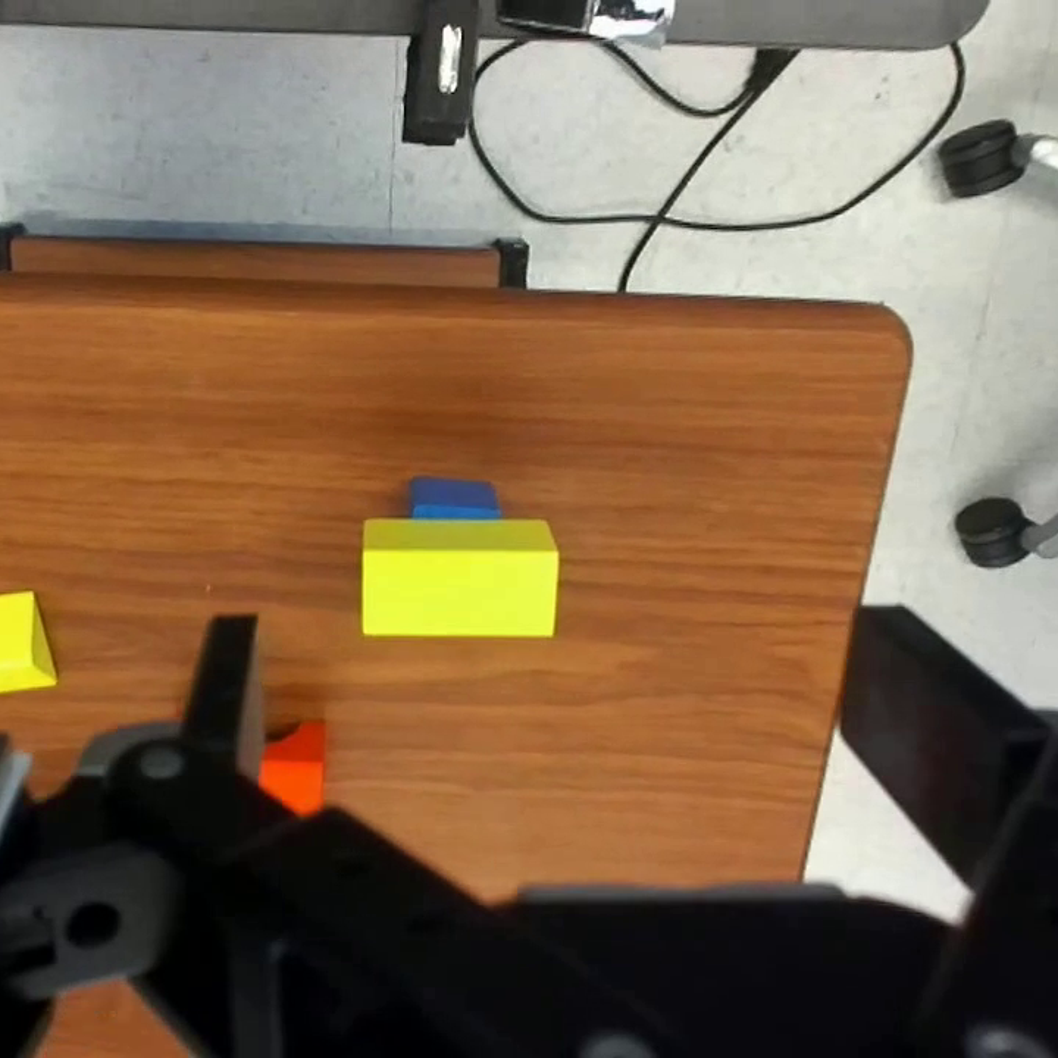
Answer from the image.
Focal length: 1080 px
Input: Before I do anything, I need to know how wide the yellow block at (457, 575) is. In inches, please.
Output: ~1.4in
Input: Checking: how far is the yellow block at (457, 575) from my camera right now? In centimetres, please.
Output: ~32.6cm
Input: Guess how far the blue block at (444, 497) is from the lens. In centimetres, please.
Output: ~36.8cm
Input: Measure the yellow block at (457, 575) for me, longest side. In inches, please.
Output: ~2.3in
